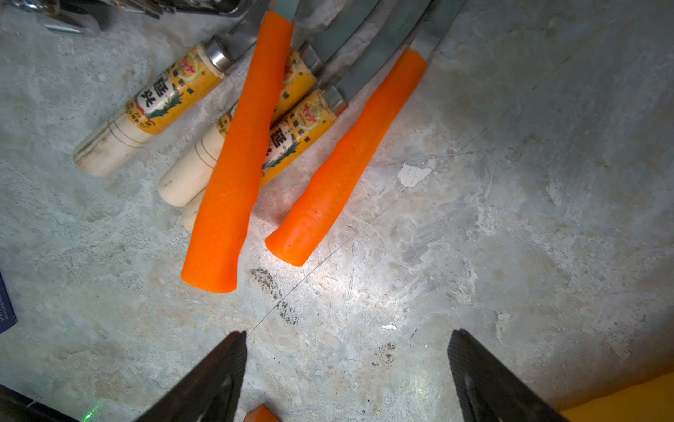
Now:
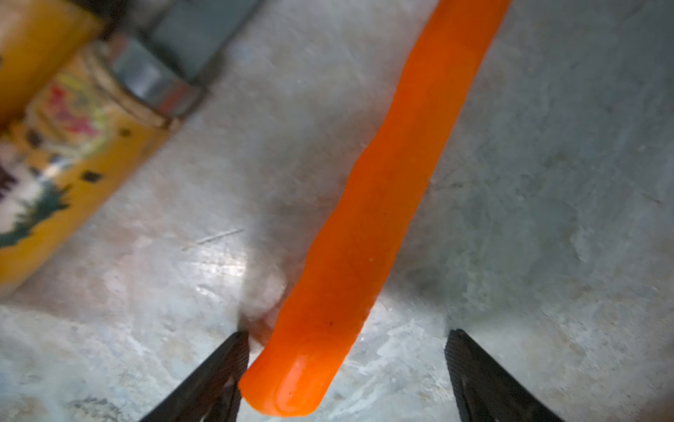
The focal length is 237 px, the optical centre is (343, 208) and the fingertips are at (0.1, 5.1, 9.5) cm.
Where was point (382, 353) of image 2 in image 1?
[423, 259]
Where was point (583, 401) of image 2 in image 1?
[575, 322]
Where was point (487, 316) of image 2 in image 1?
[492, 239]
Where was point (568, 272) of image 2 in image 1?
[547, 212]
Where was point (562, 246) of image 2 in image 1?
[541, 194]
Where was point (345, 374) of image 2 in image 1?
[399, 272]
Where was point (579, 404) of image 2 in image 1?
[572, 324]
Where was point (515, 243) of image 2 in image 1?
[508, 190]
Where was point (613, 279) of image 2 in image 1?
[582, 220]
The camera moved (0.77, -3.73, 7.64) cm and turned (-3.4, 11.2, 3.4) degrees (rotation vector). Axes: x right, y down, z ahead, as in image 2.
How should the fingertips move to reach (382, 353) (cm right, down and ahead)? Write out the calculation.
Same point in image 1: (423, 259)
Lens distortion: small
With the camera's turn undone = (423, 259) rotated by (3.4, -11.2, -3.4) degrees = (376, 239)
Parallax in y = 239 - 353 = -114 px
Pixels from centre = 239 - 208 = 31 px
Depth = (focal length × move down - pixels from centre × move ahead) / parallax = (237 × (-3.73) - 31 × 7.64) / (-114) = (-884.01 - 236.84) / (-114) = -1120.85 / (-114) = 9.8 cm
Right of the camera ≈ 1.6 cm
Down from the camera ≈ 5.6 cm
Offset = (right, down, depth) - fingertips = (1.6, 5.6, 9.8) - (0.1, 5.1, 9.5) = (1.5, 0.5, 0.3) cm
Is that point where the fingertips would close? yes
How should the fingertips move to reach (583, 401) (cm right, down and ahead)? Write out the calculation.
Same point in image 1: (575, 322)
Lens distortion: small
With the camera's turn undone = (575, 322) rotated by (3.4, -11.2, -3.4) degrees = (499, 280)
Parallax in y = 280 - 401 = -121 px
Pixels from centre = 280 - 208 = 72 px
Depth = (focal length × move down - pixels from centre × move ahead) / parallax = (237 × (-3.73) - 72 × 7.64) / (-121) = (-884.01 - 550.08) / (-121) = -1434.09 / (-121) = 11.9 cm
Right of the camera ≈ 12.1 cm
Down from the camera ≈ 9.1 cm
Offset = (right, down, depth) - fingertips = (12.1, 9.1, 11.9) - (0.1, 5.1, 9.5) = (12.0, 4.0, 2.4) cm
Is that point where the fingertips would close? no
